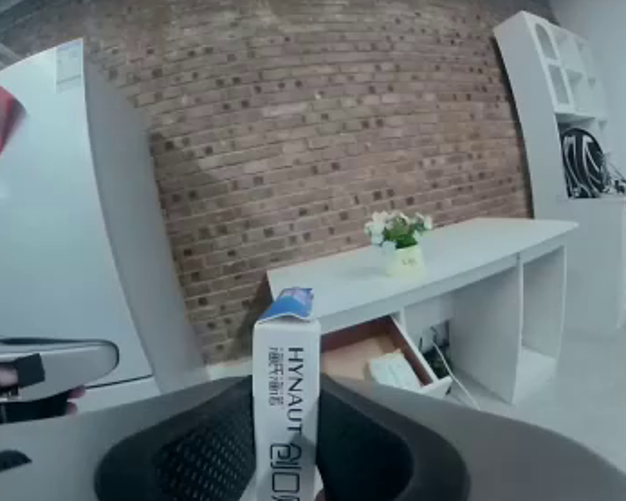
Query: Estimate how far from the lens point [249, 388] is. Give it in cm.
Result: Around 9.6 centimeters.
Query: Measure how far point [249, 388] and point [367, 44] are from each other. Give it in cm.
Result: Around 154.2 centimeters.
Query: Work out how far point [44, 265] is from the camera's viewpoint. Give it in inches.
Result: Around 17.8 inches.
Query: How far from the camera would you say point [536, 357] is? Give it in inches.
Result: Around 45.0 inches.
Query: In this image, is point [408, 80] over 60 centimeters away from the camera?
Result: Yes.
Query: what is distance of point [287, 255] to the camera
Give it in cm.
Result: Around 120.2 centimeters.
